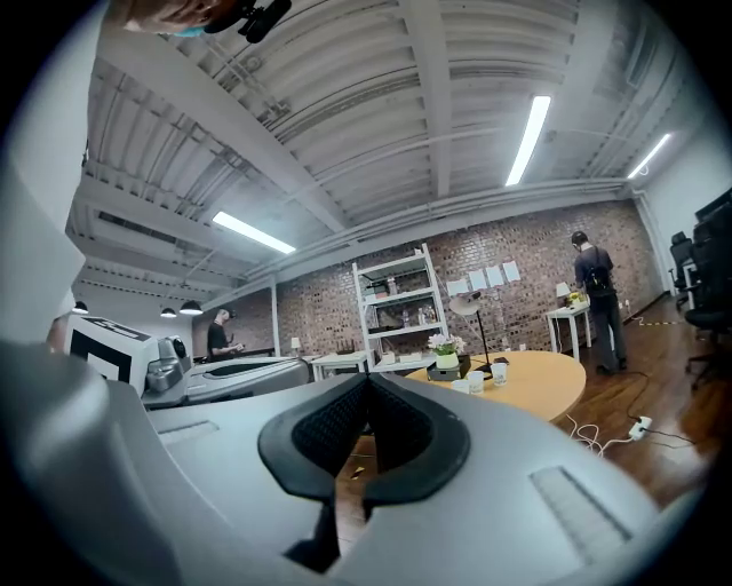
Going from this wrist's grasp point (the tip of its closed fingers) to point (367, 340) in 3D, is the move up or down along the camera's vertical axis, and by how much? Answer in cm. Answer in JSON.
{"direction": "down", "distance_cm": 57.9}

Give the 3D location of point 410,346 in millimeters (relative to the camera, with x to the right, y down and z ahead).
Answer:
(607, 855, 2431)

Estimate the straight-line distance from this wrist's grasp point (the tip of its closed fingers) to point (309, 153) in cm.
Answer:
213.0

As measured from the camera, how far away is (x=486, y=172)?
77.87 inches

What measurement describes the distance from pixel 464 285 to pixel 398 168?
1.830m

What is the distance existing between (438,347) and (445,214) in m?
2.165

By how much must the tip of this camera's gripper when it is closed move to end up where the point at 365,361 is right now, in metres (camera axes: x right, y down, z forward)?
(-0.043, 1.014, 2.302)

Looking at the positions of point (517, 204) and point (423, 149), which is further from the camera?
point (517, 204)

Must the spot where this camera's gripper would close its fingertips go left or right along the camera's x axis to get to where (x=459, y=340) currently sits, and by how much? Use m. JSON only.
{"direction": "right", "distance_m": 0.523}

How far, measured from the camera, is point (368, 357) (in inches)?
78.36

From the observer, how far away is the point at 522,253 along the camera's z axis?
6.759 ft

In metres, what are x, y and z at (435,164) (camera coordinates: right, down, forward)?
(0.764, -1.429, 1.666)

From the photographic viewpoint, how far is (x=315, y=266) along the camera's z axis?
3.249 meters

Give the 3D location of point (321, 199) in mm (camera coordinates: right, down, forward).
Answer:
(-586, -1107, 1980)

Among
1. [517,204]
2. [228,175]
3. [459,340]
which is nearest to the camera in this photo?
[459,340]

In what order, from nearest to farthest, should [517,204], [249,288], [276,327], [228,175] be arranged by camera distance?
[228,175] → [517,204] → [276,327] → [249,288]

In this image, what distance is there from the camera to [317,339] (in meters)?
2.975

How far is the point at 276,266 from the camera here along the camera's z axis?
3.129 m

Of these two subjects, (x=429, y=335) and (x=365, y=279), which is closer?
(x=429, y=335)

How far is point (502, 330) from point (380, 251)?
2.223 m

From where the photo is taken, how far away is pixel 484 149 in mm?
1586

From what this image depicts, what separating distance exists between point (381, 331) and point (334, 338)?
1135 millimetres

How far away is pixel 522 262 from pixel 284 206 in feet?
11.700

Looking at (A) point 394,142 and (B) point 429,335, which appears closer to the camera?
(A) point 394,142

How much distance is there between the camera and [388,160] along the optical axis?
1780 millimetres

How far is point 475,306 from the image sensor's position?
0.796 m

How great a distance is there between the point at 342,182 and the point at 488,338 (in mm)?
2884
